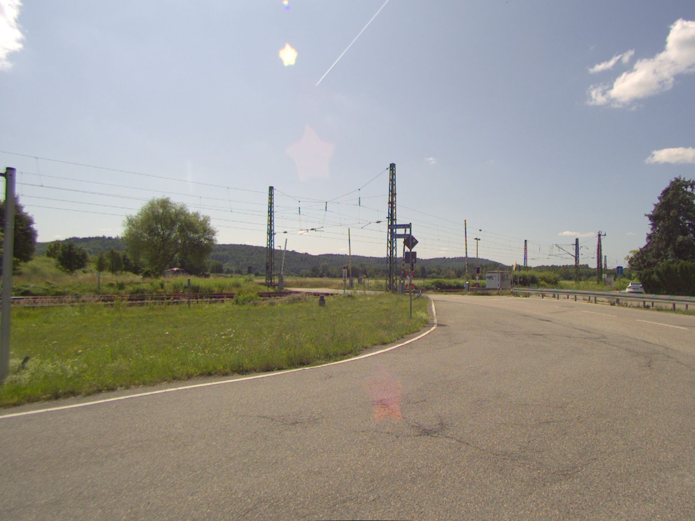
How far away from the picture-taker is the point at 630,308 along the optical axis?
21.7 m

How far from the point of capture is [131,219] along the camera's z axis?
199 ft

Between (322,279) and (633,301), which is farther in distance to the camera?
(322,279)

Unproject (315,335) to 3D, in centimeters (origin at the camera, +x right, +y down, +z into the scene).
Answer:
(-72, 163, 968)

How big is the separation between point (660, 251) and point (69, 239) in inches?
3282

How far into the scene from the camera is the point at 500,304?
75.0 ft

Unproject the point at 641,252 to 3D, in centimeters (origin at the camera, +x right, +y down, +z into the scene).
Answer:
(2551, -66, 3620)

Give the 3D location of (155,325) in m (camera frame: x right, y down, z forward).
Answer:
(-6.12, 1.99, 13.88)

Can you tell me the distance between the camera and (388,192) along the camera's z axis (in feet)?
122

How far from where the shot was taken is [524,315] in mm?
16380

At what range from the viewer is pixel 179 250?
6408cm

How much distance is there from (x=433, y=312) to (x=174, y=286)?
29.7 metres

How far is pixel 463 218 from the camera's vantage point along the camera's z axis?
43565 mm

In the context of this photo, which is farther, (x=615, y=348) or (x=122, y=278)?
(x=122, y=278)

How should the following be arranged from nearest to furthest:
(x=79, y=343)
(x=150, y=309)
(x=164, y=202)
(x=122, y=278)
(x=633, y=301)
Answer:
(x=79, y=343) < (x=150, y=309) < (x=633, y=301) < (x=122, y=278) < (x=164, y=202)

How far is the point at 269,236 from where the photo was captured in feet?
160

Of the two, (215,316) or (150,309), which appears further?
(150,309)

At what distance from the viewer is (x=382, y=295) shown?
1214 inches

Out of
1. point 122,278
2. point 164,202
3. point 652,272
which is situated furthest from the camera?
point 164,202

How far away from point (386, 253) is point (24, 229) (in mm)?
38934

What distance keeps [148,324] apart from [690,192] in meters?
41.8

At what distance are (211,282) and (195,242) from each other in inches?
995

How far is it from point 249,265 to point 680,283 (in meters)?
40.9
